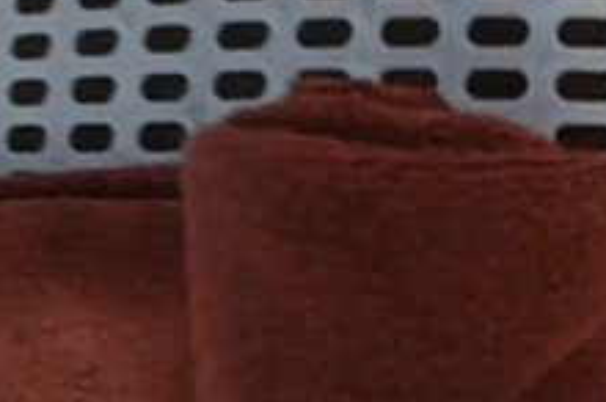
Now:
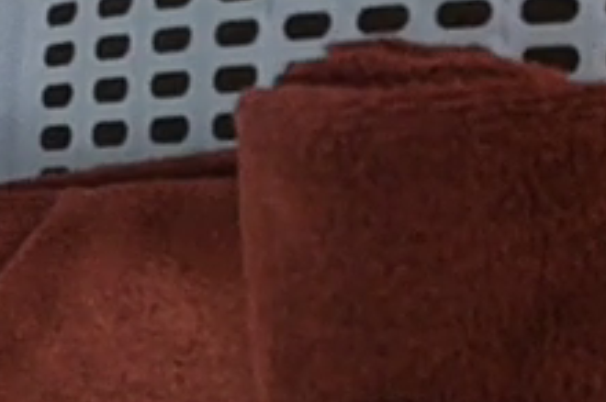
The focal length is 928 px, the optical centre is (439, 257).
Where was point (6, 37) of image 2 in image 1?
out of view
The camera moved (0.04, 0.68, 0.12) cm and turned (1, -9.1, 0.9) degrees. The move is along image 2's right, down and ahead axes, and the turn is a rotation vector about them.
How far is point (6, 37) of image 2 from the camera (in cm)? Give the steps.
Match in image 1: out of view, so can't triangulate
Estimated depth ≈ 20.4 cm
